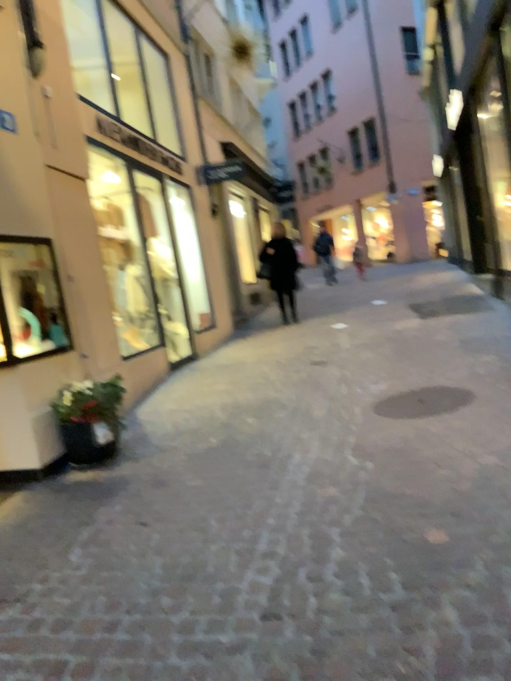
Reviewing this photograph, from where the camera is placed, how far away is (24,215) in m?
4.27

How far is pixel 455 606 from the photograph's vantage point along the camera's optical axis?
192 cm

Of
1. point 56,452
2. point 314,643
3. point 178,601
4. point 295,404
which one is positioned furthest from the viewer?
point 295,404

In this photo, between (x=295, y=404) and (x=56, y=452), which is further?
(x=295, y=404)

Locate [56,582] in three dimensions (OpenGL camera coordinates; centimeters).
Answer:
(-90, -113, -258)

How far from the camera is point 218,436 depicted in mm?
4277

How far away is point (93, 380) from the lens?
437cm

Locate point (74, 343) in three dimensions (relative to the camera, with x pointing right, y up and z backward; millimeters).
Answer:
(-1457, -82, -4629)

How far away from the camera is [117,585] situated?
8.09ft

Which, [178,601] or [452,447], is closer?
[178,601]

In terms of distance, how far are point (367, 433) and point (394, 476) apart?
2.47 ft

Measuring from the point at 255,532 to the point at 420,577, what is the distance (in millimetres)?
868

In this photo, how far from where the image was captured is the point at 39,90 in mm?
4469

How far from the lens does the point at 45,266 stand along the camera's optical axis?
4.45 metres

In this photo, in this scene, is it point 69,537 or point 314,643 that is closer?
point 314,643

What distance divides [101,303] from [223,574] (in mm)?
3117

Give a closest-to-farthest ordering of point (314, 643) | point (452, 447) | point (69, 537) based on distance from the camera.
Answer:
1. point (314, 643)
2. point (69, 537)
3. point (452, 447)

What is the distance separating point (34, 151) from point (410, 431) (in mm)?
3421

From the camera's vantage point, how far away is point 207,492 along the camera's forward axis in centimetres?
329

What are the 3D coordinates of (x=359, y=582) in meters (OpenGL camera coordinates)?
(0.40, -0.95, -2.18)

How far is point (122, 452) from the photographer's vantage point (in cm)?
420

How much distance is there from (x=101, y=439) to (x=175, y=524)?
1.30 m

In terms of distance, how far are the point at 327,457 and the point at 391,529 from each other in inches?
40.2
